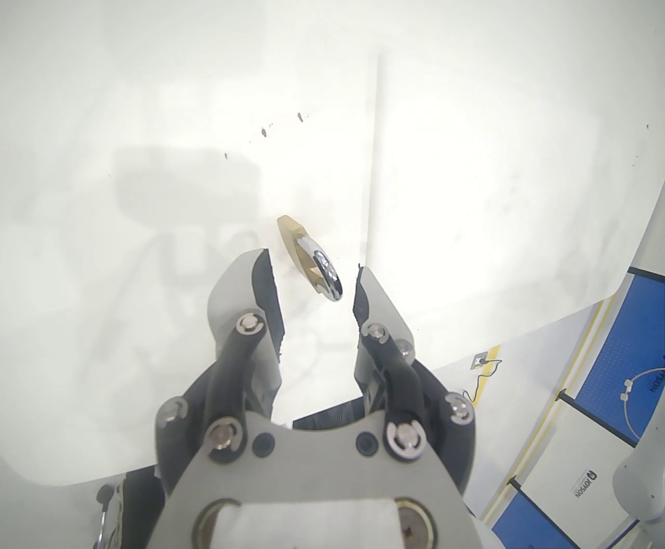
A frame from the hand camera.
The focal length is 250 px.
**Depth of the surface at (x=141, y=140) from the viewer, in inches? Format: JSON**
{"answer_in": 4.7}

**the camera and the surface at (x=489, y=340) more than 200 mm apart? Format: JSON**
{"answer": true}

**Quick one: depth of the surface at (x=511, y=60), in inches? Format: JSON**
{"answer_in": 7.0}

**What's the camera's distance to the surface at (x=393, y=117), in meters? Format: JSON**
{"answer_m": 0.162}

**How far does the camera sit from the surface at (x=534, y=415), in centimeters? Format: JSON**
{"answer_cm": 258.0}

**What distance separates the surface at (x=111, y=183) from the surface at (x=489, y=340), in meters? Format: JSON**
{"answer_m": 0.422}

